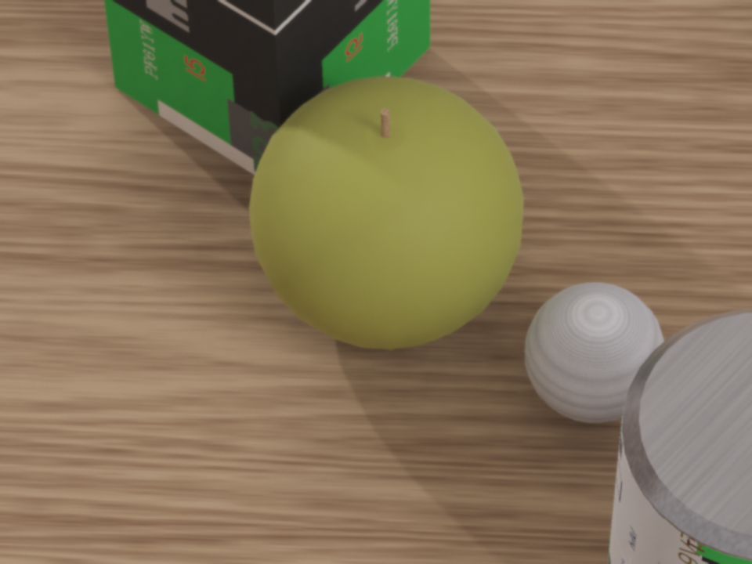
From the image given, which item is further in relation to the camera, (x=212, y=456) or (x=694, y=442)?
(x=212, y=456)

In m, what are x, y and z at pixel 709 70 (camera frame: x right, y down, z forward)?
(0.104, -0.066, 0.967)

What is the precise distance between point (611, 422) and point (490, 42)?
0.145 meters

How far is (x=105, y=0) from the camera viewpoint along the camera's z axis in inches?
36.63

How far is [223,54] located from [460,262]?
0.334 feet

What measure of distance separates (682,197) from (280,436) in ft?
0.483

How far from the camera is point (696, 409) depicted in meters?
0.763

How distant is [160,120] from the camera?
95.8 cm

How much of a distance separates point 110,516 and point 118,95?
152 mm

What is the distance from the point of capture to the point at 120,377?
2.962 ft

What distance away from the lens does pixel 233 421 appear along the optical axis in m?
0.894

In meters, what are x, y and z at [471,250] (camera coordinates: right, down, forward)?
(0.026, -0.009, 0.862)

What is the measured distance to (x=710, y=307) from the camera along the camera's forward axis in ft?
3.001

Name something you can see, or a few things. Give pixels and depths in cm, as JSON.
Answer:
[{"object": "ball", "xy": [589, 349], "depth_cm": 86.2}]

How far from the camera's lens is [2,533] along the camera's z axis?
87.3 cm

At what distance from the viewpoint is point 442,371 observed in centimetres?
90.3

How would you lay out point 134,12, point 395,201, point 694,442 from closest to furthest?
point 694,442 < point 395,201 < point 134,12

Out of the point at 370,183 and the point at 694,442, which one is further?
the point at 370,183
